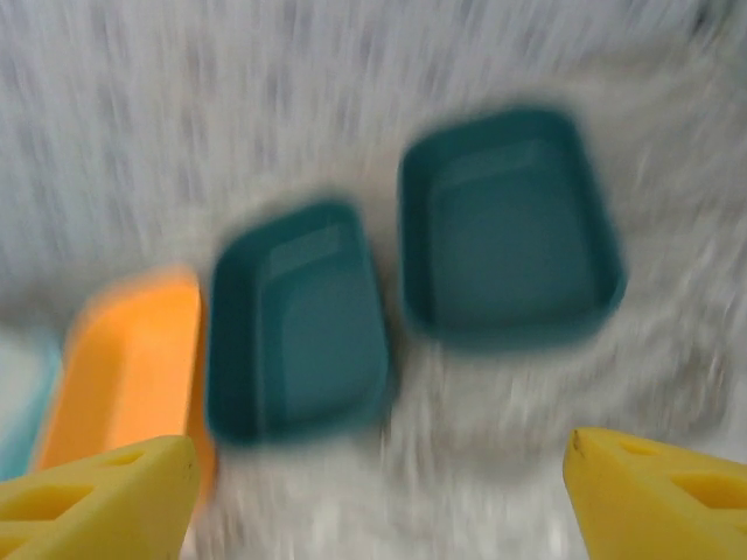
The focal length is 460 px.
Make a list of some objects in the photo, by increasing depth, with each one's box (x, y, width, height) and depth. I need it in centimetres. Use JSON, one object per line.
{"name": "dark green plastic tray", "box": [399, 106, 227, 244], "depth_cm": 42.2}
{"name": "light blue plastic tray", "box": [0, 330, 61, 152], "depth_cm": 44.0}
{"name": "dark green plastic tray", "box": [207, 200, 186, 246], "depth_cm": 44.7}
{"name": "orange plastic tray", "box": [36, 268, 180, 240], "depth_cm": 50.6}

